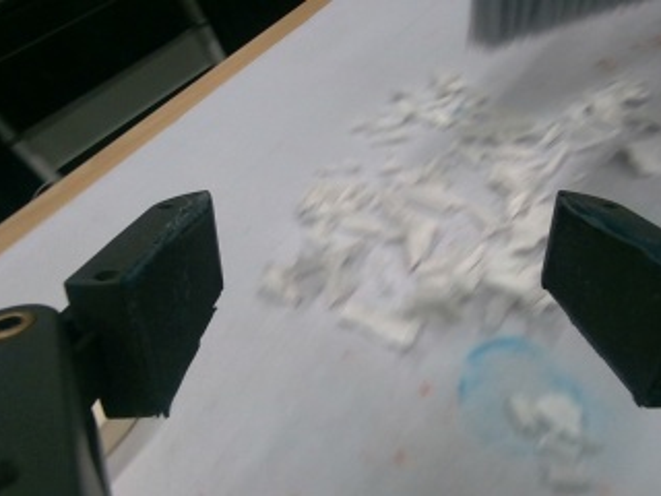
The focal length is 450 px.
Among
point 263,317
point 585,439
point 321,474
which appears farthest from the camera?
point 263,317

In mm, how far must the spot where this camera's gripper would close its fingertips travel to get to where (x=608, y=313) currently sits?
52

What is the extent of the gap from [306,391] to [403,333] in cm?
5.2

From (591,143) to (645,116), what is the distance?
3.8 cm

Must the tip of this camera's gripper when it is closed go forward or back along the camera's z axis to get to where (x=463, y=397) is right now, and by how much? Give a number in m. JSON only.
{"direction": "forward", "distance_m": 0.073}

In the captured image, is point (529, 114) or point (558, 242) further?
point (529, 114)

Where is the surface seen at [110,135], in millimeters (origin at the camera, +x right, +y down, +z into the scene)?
(-770, -395, 1622)

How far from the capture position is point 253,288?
0.261 meters

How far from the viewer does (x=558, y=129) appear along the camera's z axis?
10.65 inches

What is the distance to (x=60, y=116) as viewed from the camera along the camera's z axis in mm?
1494

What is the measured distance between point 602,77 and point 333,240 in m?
0.215

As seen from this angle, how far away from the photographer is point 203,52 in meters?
1.742

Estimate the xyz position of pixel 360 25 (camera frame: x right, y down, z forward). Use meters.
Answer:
(0.032, -0.235, 0.473)

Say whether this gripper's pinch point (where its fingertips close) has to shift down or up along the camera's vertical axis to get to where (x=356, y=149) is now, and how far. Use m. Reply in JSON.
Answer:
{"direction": "up", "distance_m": 0.066}

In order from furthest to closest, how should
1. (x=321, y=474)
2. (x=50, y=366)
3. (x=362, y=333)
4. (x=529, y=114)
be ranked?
(x=529, y=114), (x=362, y=333), (x=321, y=474), (x=50, y=366)

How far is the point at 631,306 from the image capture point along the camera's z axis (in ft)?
0.225

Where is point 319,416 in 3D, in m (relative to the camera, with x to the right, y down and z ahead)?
(-0.005, 0.074, 0.196)

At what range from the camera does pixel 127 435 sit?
0.220m

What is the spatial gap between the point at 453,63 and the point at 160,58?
5.097ft

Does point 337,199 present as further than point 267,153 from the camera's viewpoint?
No

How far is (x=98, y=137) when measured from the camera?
1.596 meters

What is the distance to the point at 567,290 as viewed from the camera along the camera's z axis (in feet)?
0.273

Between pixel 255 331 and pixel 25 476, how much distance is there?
193 mm

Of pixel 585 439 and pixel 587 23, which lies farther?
pixel 587 23

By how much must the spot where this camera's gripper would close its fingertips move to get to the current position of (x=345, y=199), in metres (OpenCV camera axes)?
(-0.001, -0.027, 0.181)

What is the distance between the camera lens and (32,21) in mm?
1342

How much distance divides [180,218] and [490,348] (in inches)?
5.85
